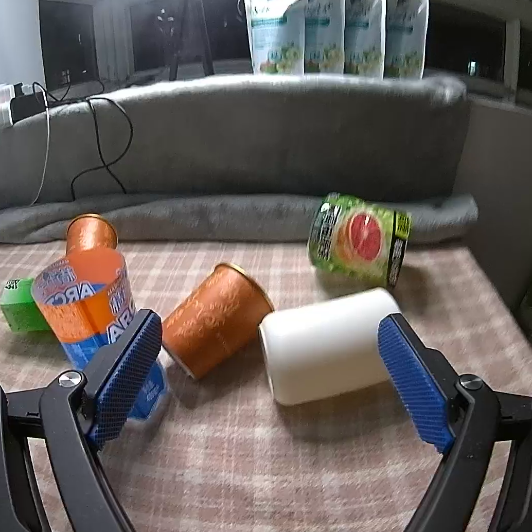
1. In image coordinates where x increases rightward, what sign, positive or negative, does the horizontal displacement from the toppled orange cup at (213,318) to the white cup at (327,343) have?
Positive.
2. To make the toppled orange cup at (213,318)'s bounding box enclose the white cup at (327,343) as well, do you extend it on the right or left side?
Right.
